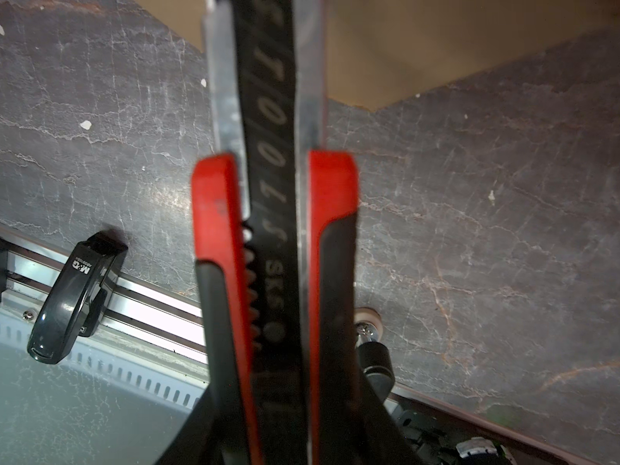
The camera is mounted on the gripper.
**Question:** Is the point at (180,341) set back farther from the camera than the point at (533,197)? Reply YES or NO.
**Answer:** YES.

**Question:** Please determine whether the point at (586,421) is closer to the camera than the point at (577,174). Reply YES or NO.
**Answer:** NO.

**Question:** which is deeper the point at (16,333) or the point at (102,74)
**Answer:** Farther: the point at (16,333)

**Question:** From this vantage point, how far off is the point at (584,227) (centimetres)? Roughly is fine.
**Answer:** It's 23 cm away.

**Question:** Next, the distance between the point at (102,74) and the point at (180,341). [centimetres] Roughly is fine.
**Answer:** Looks like 23 cm.

